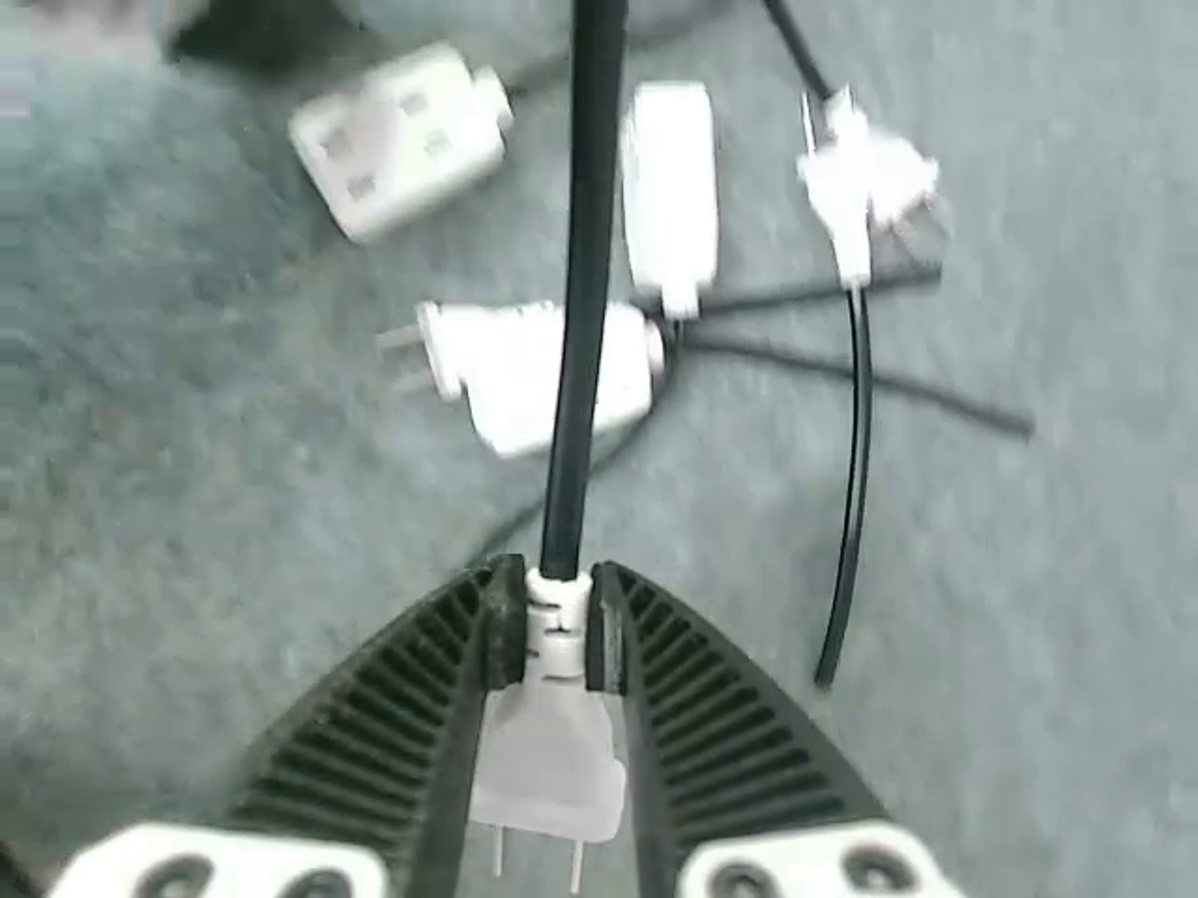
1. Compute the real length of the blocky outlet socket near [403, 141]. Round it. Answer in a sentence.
The length of the blocky outlet socket near [403, 141] is about 6 cm.
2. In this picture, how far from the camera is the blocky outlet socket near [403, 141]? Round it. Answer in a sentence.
The distance from the camera to the blocky outlet socket near [403, 141] comes out to 24 cm.
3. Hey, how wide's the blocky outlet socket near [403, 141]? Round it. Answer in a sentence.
Side to side, the width of the blocky outlet socket near [403, 141] is about 4 cm.
